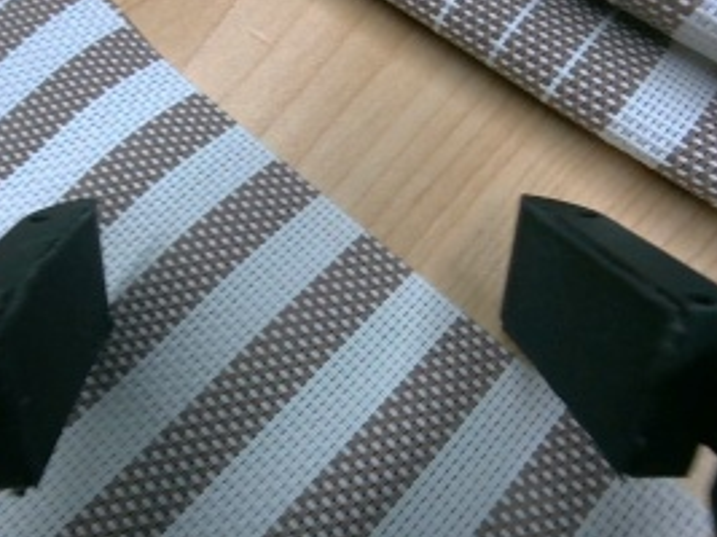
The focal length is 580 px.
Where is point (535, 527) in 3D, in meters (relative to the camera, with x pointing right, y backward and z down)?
(0.029, -0.103, 0.043)

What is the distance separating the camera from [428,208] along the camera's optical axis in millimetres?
117

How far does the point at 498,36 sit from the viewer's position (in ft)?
0.385

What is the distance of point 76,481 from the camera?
9.3cm

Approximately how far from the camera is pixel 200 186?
114 millimetres

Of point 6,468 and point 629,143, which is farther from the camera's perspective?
point 629,143

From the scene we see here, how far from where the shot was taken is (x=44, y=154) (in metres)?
0.111

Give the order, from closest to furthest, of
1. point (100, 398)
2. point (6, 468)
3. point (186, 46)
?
point (6, 468) < point (100, 398) < point (186, 46)

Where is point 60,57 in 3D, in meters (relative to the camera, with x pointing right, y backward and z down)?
(-0.065, -0.119, -0.046)

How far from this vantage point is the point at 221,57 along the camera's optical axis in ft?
0.404

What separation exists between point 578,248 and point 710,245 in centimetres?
4.9

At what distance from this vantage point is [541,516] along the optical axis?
0.340 ft

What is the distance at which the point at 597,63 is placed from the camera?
11.6cm

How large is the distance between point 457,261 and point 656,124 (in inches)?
1.69

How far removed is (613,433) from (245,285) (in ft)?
0.208

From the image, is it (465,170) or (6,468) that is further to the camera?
(465,170)

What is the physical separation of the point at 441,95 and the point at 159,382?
8.1 centimetres

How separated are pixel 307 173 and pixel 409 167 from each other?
0.020 meters

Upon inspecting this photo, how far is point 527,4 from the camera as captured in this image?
0.118 m

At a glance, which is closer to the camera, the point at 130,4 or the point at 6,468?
the point at 6,468

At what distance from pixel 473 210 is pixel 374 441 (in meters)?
0.048

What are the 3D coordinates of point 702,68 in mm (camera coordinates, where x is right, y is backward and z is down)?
(62, -116, -37)

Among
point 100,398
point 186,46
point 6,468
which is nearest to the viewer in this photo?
point 6,468
